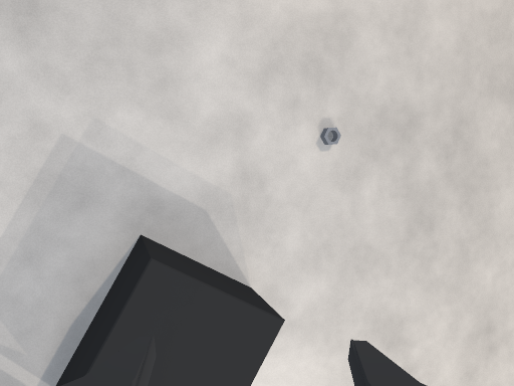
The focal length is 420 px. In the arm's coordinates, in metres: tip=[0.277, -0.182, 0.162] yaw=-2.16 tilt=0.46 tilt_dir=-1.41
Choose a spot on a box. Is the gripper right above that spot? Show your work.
Box: pixel (184, 321)
Where the gripper would land: (181, 252)
Error right in the picture ≈ -0.010 m
Error up in the picture ≈ -0.023 m
Picture right, in the arm's axes = (cos(yaw), sin(yaw)) = (cos(-2.16), sin(-2.16)) = (-0.556, -0.831)
Picture up, in the arm's axes = (-sin(yaw), cos(yaw)) = (0.831, -0.556)
Move = error right × picture right + error up × picture up = -0.010 × (-0.556, -0.831) + (-0.023) × (0.831, -0.556) = (-0.014, 0.021) m
New position = tip + move = (0.277, -0.182) + (-0.014, 0.021) = (0.263, -0.161) m
Length of the move = √((-0.014)² + 0.021²) = 0.025 m
Lined up (within 0.02 m)? 0.025 ≥ 0.02, so no
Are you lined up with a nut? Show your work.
Nut: pixel (325, 136)
Where the gripper would land: (181, 252)
Error right in the picture ≈ 0.109 m
Error up in the picture ≈ 0.084 m
Picture right, in the arm's axes = (cos(yaw), sin(yaw)) = (cos(-2.16), sin(-2.16)) = (-0.556, -0.831)
Picture up, in the arm's axes = (-sin(yaw), cos(yaw)) = (0.831, -0.556)
Move = error right × picture right + error up × picture up = 0.109 × (-0.556, -0.831) + 0.084 × (0.831, -0.556) = (0.009, -0.137) m
New position = tip + move = (0.277, -0.182) + (0.009, -0.137) = (0.286, -0.319) m
Length of the move = √(0.009² + (-0.137)²) = 0.137 m
Lined up (within 0.02 m)? 0.137 ≥ 0.02, so no
